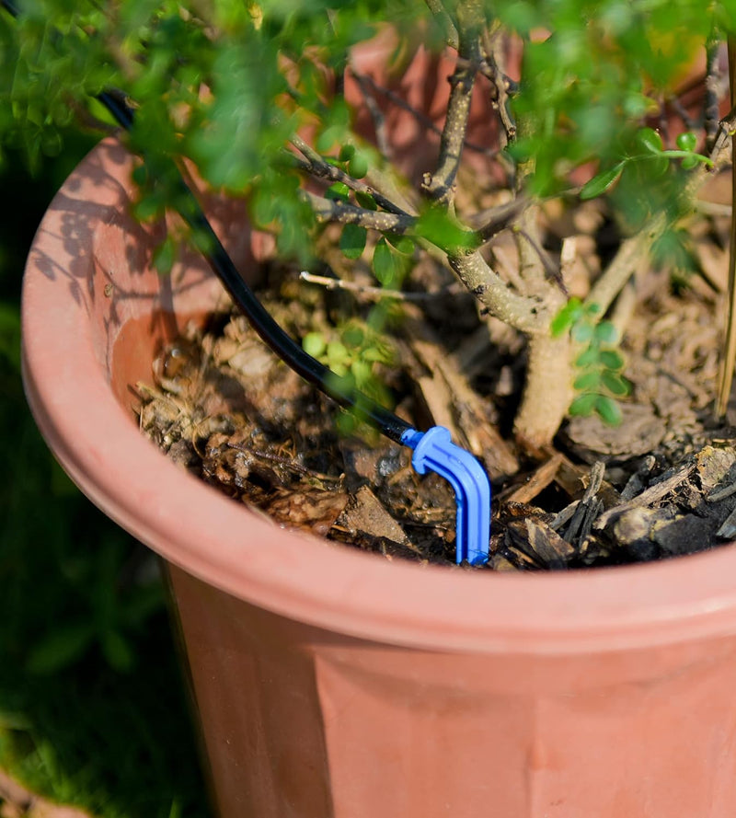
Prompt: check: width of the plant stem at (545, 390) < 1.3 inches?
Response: Yes.

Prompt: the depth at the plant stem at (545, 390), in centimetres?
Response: 48.3

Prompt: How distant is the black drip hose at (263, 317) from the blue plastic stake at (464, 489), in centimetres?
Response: 8.7

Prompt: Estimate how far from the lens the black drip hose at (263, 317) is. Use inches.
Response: 17.8

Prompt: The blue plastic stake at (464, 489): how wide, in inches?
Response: 0.4

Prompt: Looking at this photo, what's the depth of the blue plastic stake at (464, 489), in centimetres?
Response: 40.8

